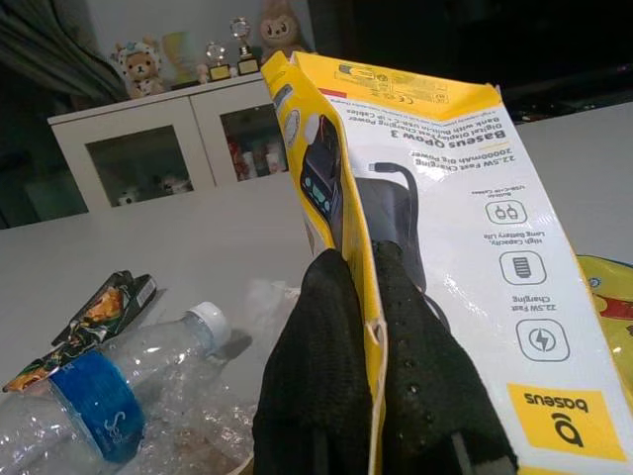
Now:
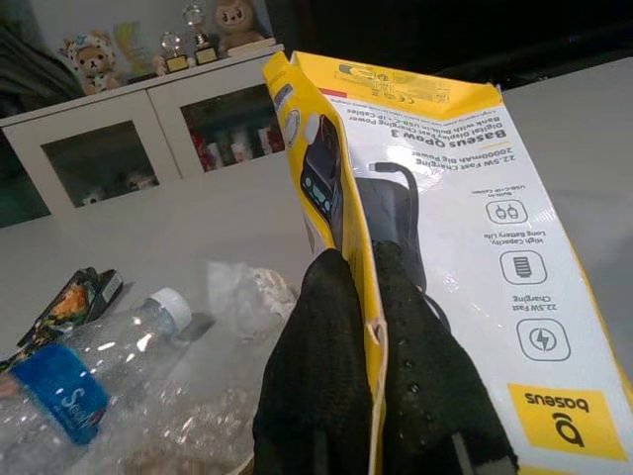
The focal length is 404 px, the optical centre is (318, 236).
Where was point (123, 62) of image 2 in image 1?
[168, 69]
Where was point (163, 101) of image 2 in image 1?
[204, 108]
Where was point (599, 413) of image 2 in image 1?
moved
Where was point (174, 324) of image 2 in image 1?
[213, 339]
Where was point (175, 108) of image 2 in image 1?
[215, 116]
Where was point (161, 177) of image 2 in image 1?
[196, 183]
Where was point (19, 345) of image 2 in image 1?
[53, 344]
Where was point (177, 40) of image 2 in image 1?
[222, 50]
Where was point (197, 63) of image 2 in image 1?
[239, 73]
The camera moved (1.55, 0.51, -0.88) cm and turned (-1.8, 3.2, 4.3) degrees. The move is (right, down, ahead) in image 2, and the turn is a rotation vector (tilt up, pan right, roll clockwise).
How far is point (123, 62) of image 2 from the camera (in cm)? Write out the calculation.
Match in image 1: (168, 69)
Lens distortion: small
Corrected for the turn = (168, 69) rotated by (1.8, -3.2, -4.3) degrees = (126, 63)
Disparity in x = 126 − 123 = 3 px, too small to triangulate
Depth by eye ≈ 121.4 cm
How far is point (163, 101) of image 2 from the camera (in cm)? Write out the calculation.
Match in image 1: (204, 108)
Lens distortion: small
Corrected for the turn = (204, 108) rotated by (1.8, -3.2, -4.3) degrees = (168, 101)
Disparity in x = 168 − 163 = 5 px, too small to triangulate
Depth by eye ≈ 102.0 cm
